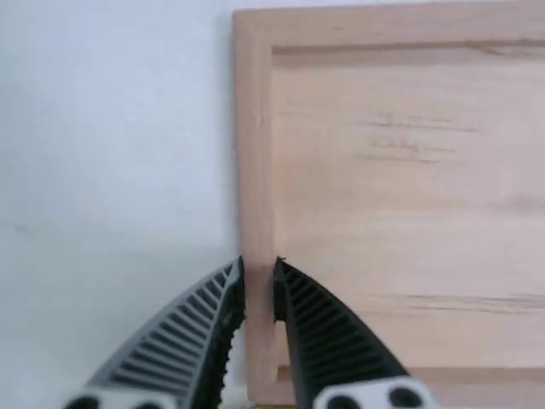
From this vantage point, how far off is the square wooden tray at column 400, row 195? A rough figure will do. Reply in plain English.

Measured from the camera, the square wooden tray at column 400, row 195 is 14 centimetres away.

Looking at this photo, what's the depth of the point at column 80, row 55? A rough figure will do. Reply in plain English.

The camera sees the point at column 80, row 55 at a depth of 14 centimetres.

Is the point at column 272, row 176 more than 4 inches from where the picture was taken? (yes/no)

Yes

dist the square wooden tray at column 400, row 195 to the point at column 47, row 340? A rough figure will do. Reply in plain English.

The segment joining the square wooden tray at column 400, row 195 and the point at column 47, row 340 has a length of 15 centimetres.

